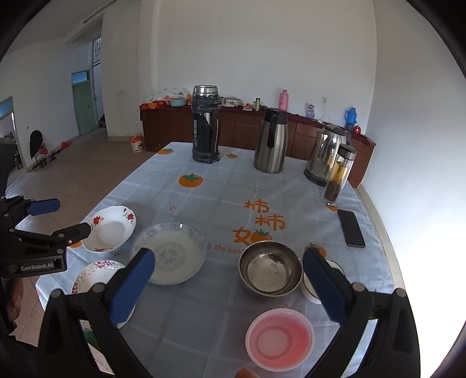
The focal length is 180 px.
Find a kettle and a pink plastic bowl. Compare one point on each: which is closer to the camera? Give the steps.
Kettle: pixel (271, 150), depth ≈ 66.4 cm
Pink plastic bowl: pixel (280, 338), depth ≈ 24.4 cm
Compare the depths: 24.4 < 66.4
Answer: pink plastic bowl
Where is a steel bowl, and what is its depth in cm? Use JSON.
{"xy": [271, 269], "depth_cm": 33.5}
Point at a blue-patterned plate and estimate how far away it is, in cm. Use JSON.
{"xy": [177, 246], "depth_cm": 40.5}
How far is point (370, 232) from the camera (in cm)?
45.9
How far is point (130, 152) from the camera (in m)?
2.906
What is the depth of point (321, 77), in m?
1.853
